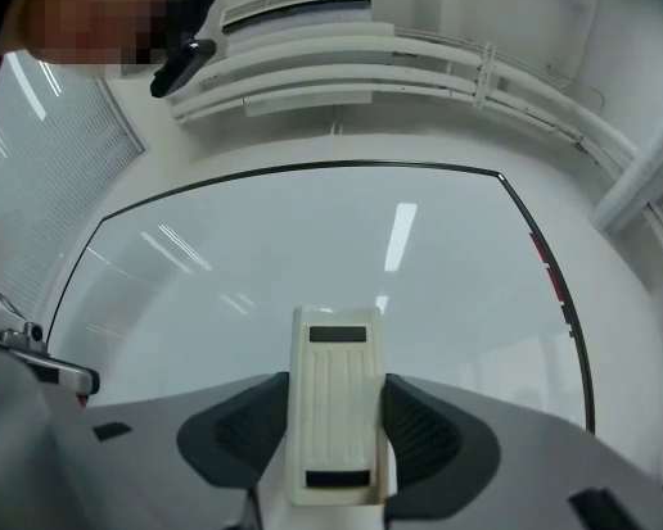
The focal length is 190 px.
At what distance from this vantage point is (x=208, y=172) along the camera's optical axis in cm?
101.4

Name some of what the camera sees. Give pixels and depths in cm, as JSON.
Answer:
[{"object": "cream ribbed eraser", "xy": [335, 401], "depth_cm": 8.7}]

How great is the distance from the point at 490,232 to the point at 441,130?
1.341 m

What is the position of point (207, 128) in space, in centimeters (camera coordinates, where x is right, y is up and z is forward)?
(-97.0, 108.7, 122.1)

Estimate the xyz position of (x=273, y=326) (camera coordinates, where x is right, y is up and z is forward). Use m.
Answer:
(-0.064, -0.067, 0.202)

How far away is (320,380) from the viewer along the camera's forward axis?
9.1 centimetres

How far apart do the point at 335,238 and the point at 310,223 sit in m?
0.048

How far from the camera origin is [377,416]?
3.30 inches

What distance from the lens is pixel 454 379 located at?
15.2 cm

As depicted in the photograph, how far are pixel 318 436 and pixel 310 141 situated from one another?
128.6cm

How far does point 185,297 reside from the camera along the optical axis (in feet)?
0.767

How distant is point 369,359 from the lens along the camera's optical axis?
0.095 metres

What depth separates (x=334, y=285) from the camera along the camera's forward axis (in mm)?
222

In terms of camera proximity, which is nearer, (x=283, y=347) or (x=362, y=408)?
(x=362, y=408)

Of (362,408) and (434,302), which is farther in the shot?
(434,302)

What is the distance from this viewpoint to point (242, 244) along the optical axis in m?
0.272

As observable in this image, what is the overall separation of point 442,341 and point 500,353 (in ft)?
0.235

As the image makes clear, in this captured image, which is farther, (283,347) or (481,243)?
(481,243)
